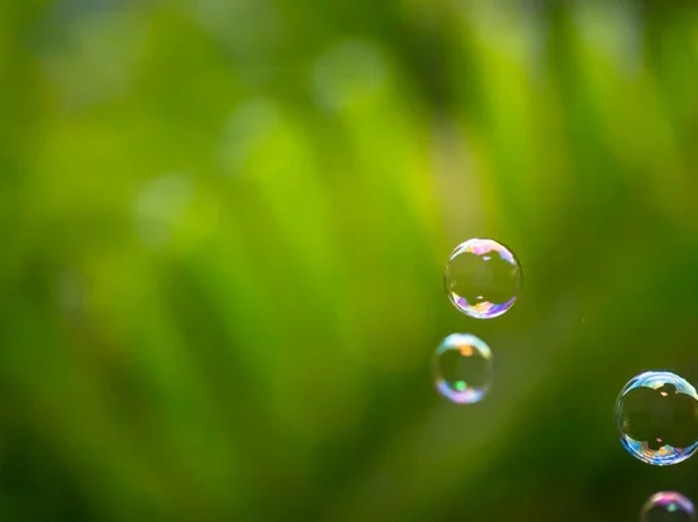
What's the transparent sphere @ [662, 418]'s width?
Around 0.030 m

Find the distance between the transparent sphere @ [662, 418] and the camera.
Around 0.435 m

